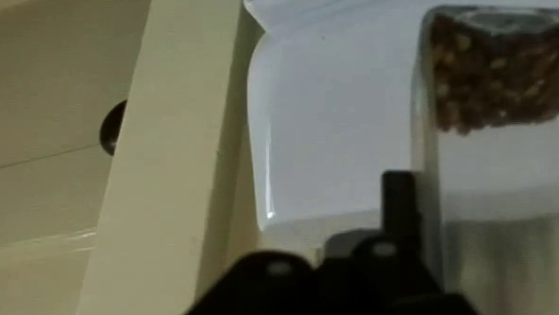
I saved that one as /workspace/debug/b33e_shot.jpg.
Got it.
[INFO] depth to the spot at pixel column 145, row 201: 45.3 cm
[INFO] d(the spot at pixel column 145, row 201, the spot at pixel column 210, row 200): 4.8 cm
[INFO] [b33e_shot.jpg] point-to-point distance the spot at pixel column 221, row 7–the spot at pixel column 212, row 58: 4.7 cm
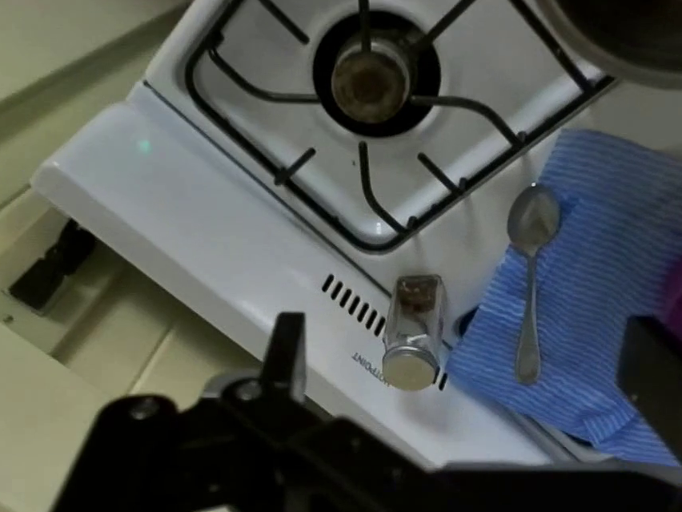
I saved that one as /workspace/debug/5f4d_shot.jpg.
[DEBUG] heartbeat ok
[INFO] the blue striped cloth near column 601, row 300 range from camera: 47.2 cm
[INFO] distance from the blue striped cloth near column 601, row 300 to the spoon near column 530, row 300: 5.5 cm
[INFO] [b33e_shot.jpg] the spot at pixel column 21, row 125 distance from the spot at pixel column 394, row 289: 72.1 cm
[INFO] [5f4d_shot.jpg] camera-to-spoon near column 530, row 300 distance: 49.3 cm
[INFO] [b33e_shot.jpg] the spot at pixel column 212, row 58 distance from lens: 49.3 cm
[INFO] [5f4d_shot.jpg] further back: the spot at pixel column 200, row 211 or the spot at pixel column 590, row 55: the spot at pixel column 200, row 211
